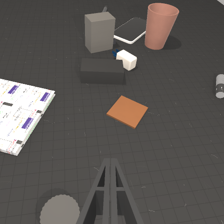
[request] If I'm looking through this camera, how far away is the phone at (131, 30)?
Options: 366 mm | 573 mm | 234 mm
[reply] 573 mm
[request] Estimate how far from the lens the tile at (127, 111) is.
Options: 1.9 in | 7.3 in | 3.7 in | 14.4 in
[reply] 14.4 in
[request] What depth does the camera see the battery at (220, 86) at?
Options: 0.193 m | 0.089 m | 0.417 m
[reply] 0.417 m
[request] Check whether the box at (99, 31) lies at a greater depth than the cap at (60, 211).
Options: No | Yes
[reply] Yes
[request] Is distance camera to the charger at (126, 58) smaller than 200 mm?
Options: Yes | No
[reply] No
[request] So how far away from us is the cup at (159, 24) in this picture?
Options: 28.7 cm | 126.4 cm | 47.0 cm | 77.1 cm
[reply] 47.0 cm
